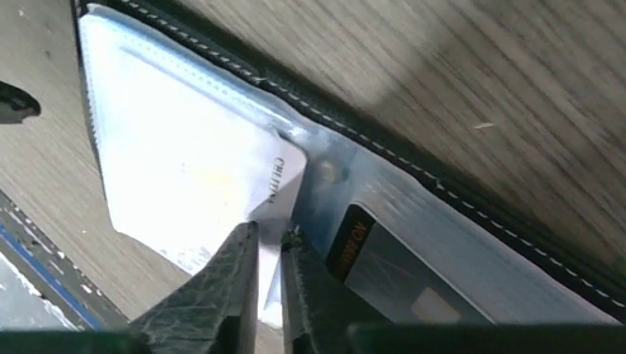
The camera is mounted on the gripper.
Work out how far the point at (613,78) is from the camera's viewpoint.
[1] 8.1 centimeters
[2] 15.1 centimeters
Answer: [1] 8.1 centimeters
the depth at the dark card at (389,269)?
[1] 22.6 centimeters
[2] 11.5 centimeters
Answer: [2] 11.5 centimeters
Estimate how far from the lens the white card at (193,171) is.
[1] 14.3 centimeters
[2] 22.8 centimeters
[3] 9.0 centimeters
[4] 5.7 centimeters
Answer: [1] 14.3 centimeters
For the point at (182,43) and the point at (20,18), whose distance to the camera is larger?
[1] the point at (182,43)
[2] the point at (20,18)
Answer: [2] the point at (20,18)
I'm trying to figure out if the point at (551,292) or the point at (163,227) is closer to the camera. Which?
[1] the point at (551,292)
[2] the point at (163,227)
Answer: [1] the point at (551,292)
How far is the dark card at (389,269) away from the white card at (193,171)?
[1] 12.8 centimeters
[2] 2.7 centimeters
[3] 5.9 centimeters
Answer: [3] 5.9 centimeters
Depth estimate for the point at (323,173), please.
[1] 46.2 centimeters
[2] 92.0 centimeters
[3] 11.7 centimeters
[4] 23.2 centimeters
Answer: [3] 11.7 centimeters
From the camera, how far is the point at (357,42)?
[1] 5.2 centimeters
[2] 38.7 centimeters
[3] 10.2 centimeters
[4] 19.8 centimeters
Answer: [3] 10.2 centimeters
